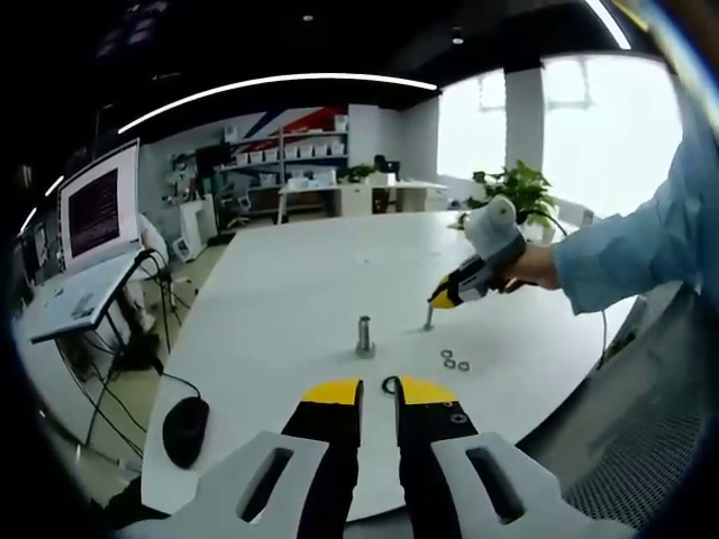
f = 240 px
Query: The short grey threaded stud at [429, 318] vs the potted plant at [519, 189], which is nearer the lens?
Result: The short grey threaded stud.
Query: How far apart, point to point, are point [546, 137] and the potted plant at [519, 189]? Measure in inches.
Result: Around 81.5 in.
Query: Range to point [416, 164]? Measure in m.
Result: Around 4.916 m.
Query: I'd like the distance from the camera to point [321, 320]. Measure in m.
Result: Around 0.443 m.
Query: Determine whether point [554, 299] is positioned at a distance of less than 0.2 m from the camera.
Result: No.
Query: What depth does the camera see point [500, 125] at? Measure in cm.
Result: Around 249.8 cm.
